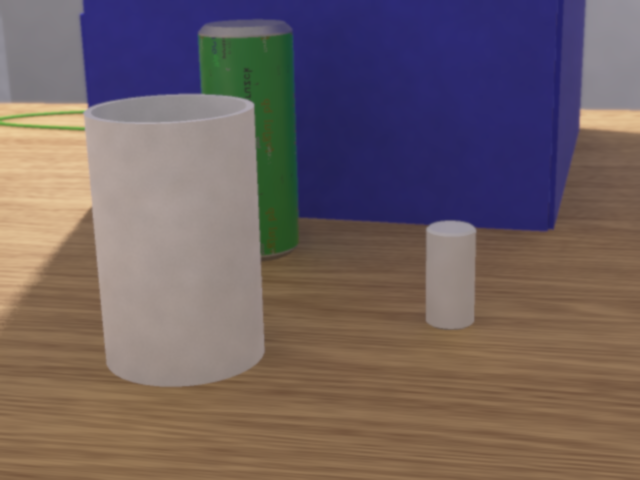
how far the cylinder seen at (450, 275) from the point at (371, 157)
7.6 inches.
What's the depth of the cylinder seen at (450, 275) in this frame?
19.0 inches.
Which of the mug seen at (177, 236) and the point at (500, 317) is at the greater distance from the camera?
The point at (500, 317).
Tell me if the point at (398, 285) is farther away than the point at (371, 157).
No.
